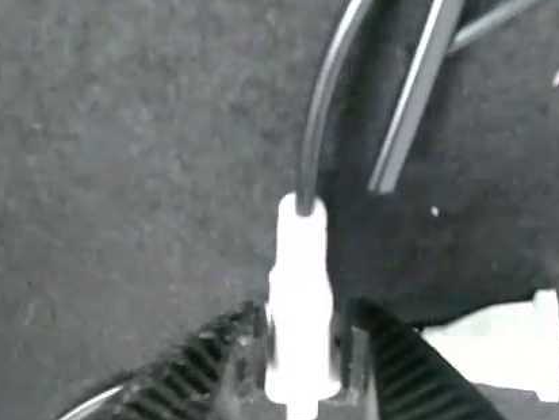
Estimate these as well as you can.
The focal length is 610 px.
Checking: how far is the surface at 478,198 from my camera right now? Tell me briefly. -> Roughly 0.110 m from the viewpoint.
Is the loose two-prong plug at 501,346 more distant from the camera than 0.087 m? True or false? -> true
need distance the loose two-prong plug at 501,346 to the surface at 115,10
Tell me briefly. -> roughly 0.096 m
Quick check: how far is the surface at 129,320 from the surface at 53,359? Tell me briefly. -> Looks like 0.028 m.
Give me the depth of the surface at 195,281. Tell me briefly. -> 0.130 m, roughly.
